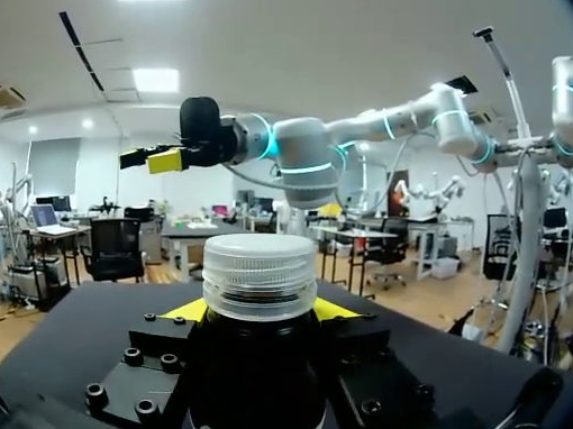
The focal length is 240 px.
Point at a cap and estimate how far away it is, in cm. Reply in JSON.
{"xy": [258, 275], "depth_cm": 8.9}
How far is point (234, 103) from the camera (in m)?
3.055
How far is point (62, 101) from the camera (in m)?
2.193
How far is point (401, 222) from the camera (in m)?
2.842
